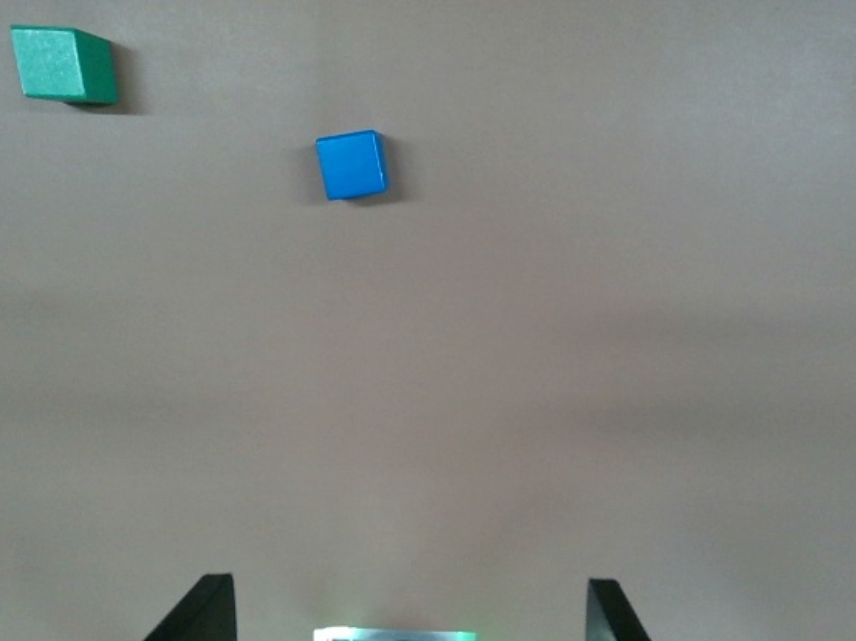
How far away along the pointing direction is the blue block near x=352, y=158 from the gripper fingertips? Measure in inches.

Around 13.8 in

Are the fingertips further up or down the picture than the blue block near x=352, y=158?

Down

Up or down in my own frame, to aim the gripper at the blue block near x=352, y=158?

Up

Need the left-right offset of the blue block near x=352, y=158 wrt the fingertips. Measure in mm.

72 mm left

